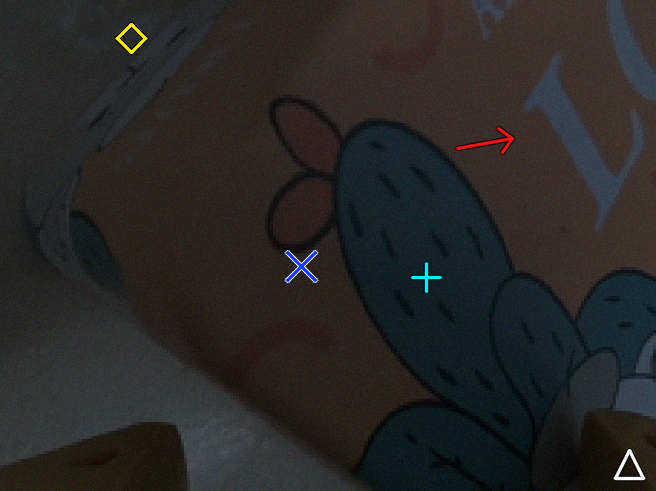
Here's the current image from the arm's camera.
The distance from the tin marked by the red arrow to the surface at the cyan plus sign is 2.0 centimeters.
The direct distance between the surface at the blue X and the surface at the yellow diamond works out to 7.9 centimeters.
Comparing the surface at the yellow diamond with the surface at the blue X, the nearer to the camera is the surface at the blue X.
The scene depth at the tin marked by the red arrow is 7.8 centimeters.
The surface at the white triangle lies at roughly 7.4 centimeters from the camera.
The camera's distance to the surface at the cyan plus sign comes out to 7.3 centimeters.
